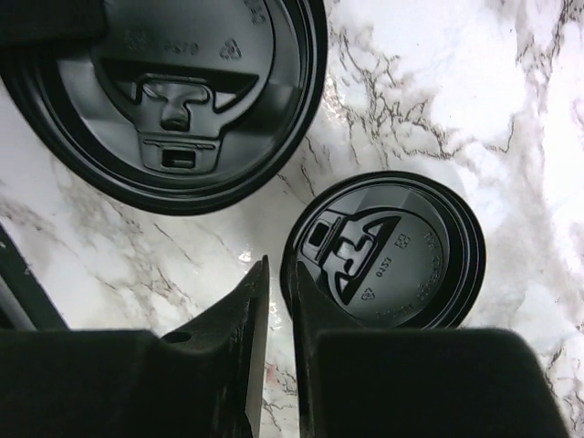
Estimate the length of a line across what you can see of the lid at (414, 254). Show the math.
Actual span: about 9.9 cm
Edges: (292, 230), (483, 268)
Apparent span = sqrt((483 - 292)^2 + (268 - 230)^2) = 195 px
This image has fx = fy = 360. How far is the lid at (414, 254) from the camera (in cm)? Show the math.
Distance from the camera = focal length * actual span / apparent span = 360 * 9.9 / 195 = 18.3 cm
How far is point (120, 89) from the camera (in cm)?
11.2
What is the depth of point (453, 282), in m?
0.182
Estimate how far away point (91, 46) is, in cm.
11.0
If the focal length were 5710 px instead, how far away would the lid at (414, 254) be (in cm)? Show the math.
Distance from the camera = focal length * actual span / apparent span = 5710 * 9.9 / 195 = 289.9 cm
